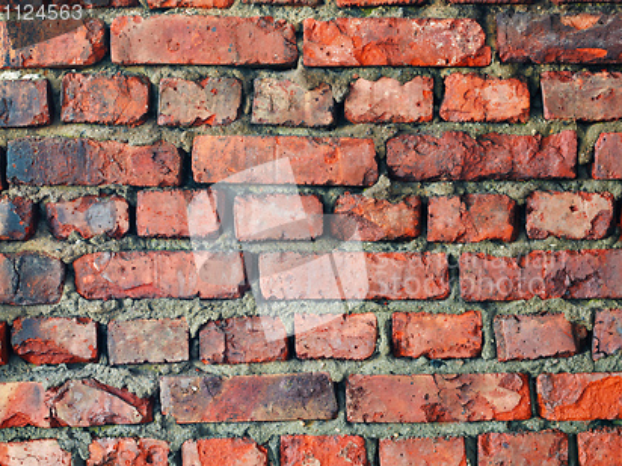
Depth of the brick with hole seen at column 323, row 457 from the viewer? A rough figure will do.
81 cm
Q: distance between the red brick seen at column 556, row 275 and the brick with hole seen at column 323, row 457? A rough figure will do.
39 cm
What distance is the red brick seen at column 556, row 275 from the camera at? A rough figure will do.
81 cm
